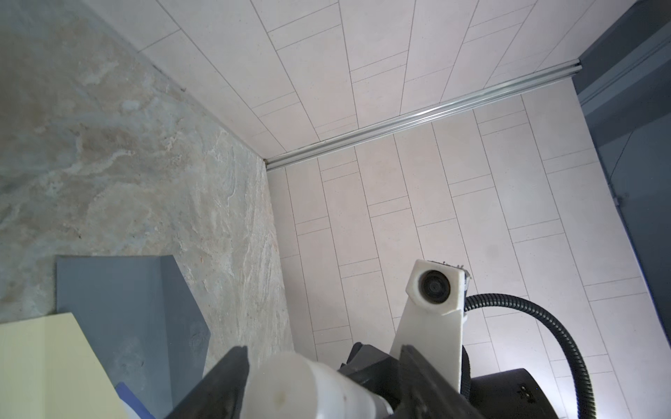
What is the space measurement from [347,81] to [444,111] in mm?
361

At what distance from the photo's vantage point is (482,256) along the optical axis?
2.233 feet

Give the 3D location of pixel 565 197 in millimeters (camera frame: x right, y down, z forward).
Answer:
(674, -67, 651)

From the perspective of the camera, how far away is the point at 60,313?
8.63 inches

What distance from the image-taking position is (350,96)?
0.614 metres

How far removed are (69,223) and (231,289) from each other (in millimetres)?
275

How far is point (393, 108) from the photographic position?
695 mm

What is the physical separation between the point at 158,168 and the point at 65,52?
148 mm

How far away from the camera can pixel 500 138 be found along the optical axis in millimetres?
701

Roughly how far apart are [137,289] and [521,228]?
88.3 centimetres

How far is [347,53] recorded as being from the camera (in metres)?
0.486

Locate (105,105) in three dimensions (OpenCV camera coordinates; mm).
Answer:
(-285, -145, 307)

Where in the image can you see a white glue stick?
(290, 384)

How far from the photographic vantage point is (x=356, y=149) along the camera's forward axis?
796mm

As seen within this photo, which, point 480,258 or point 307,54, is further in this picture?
point 480,258

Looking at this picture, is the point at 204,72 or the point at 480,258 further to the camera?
the point at 480,258

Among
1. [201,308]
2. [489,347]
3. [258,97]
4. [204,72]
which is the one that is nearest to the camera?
[201,308]

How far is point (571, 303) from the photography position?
0.624 meters
